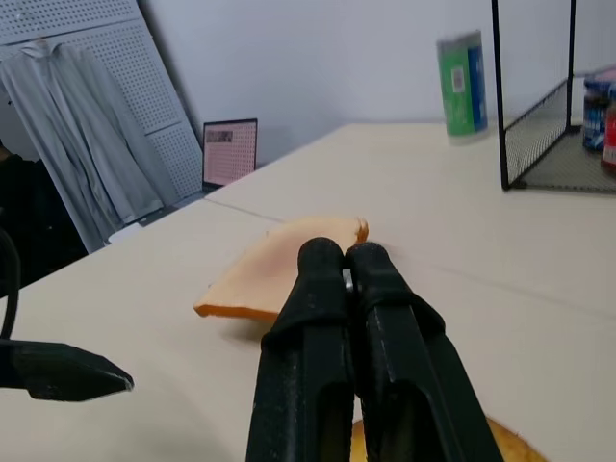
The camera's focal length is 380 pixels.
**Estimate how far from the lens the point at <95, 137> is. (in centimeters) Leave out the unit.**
121.0

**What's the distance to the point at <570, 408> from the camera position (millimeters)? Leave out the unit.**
184

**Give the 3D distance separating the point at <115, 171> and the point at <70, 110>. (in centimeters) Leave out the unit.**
22.6

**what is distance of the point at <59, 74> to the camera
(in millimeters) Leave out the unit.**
1153

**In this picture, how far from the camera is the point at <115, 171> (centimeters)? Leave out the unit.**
124.4

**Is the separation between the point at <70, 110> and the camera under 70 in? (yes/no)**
yes

